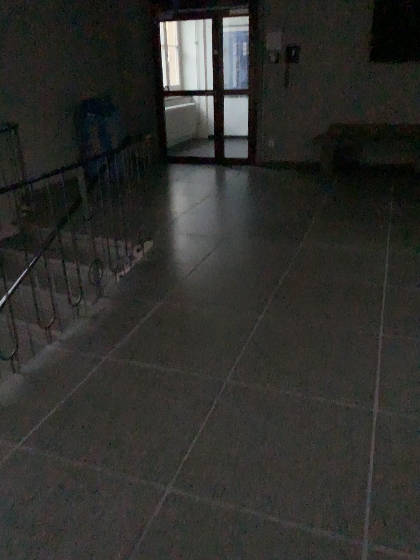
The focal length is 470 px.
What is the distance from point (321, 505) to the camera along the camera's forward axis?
1607mm

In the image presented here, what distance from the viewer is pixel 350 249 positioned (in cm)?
384

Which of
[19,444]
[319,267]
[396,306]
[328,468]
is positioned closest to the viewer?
[328,468]

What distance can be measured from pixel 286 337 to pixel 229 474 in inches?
41.1

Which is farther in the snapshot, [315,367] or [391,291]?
[391,291]

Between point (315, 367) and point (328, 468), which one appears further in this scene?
point (315, 367)

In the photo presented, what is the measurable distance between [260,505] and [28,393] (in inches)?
49.1

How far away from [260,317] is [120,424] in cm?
115

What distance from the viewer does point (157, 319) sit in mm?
2859

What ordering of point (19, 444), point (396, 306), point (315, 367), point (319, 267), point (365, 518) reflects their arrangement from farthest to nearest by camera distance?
point (319, 267), point (396, 306), point (315, 367), point (19, 444), point (365, 518)

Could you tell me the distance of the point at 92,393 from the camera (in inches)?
87.8

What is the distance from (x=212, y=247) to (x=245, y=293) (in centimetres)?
92

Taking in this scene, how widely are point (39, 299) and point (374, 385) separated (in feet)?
8.71

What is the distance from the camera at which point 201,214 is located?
4.88m

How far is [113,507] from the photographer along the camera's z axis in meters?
1.63

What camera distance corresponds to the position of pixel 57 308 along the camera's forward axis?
3.63 metres

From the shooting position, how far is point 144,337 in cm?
268

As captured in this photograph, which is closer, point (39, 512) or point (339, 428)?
point (39, 512)

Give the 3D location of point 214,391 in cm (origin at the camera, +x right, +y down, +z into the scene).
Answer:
(3, 56, 220)

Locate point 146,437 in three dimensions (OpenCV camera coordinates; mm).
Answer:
(-261, 682, 1942)

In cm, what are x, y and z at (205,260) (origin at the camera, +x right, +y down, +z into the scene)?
(-3, -11, 371)

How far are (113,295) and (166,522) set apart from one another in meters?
1.84

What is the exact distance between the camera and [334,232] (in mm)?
4238
